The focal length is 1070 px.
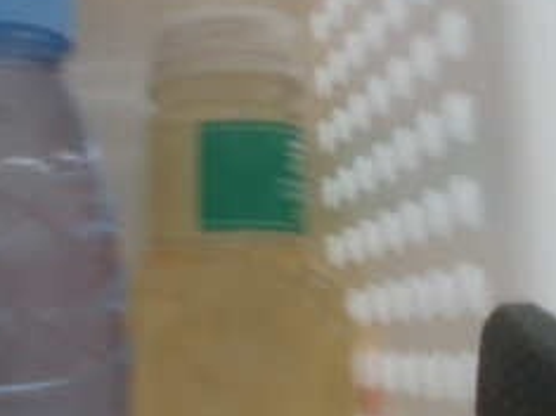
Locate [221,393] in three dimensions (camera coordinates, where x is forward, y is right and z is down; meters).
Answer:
(0.242, -0.013, 0.041)

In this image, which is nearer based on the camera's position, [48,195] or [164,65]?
[48,195]

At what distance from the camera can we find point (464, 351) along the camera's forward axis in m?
0.211

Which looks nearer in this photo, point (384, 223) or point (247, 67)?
point (384, 223)

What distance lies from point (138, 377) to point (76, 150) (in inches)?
2.11

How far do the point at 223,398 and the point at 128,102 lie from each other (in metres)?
0.096

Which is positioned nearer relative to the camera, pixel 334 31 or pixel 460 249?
pixel 460 249

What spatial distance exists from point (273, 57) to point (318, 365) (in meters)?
0.075

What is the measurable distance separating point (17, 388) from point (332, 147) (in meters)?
0.108

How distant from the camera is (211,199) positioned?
250 mm

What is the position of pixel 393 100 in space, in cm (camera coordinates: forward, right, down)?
(23.7, 2.5, -2.3)

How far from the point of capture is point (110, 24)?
29.9cm

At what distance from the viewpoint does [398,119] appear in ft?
0.769

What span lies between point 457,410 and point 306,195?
65mm

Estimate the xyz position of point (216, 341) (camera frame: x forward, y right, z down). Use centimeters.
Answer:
(24.3, -1.4, 3.0)

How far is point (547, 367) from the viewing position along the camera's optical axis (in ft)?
0.352

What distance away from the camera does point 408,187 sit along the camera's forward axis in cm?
23.2

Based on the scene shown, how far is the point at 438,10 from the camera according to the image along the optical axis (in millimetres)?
211

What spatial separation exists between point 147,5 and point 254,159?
70 mm

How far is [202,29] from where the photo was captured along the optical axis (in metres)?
0.268

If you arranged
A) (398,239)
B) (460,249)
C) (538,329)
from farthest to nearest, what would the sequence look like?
(398,239)
(460,249)
(538,329)

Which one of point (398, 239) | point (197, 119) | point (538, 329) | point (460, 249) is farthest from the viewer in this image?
point (197, 119)

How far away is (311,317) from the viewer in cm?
24.8
